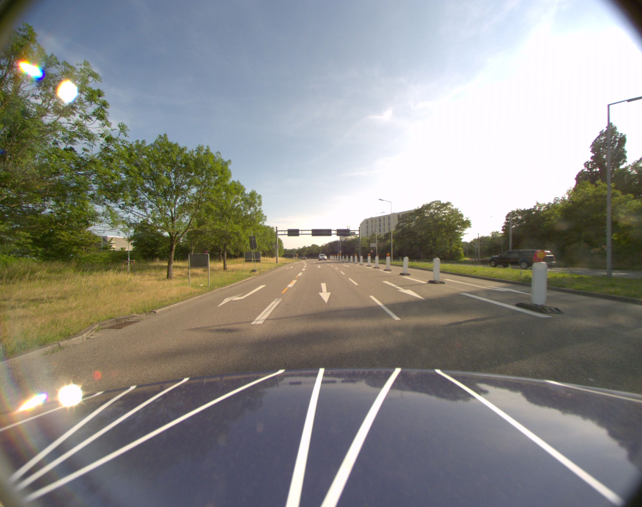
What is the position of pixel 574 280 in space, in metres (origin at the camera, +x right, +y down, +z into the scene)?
(11.44, 1.12, 10.23)

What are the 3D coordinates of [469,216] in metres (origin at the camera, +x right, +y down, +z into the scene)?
(28.41, -7.53, 43.60)

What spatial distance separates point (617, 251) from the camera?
2333 centimetres

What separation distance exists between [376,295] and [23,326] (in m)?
9.87

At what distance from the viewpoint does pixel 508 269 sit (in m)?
15.2

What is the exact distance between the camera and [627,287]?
8317 mm

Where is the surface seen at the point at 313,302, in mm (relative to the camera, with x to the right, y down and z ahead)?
(-307, 1635, 8004)

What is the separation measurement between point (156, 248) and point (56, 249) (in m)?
12.5

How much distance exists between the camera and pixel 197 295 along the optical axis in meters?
9.34

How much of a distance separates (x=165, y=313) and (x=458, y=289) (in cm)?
1087

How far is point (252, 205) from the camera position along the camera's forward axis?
24.2 meters

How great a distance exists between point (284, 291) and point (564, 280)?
515 inches

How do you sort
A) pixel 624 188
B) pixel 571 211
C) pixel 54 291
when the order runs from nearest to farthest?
1. pixel 54 291
2. pixel 571 211
3. pixel 624 188

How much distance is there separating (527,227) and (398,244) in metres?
24.5

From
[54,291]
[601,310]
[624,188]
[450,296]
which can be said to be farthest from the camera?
[624,188]

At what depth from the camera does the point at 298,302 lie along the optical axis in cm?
803

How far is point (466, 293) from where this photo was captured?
862 centimetres

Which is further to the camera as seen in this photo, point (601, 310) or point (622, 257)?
point (622, 257)

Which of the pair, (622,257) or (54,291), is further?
(622,257)

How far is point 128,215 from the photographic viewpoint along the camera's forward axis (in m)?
12.5

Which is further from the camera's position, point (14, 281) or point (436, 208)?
point (436, 208)

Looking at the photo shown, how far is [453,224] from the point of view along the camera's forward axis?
149 feet

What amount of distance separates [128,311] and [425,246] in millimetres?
52505
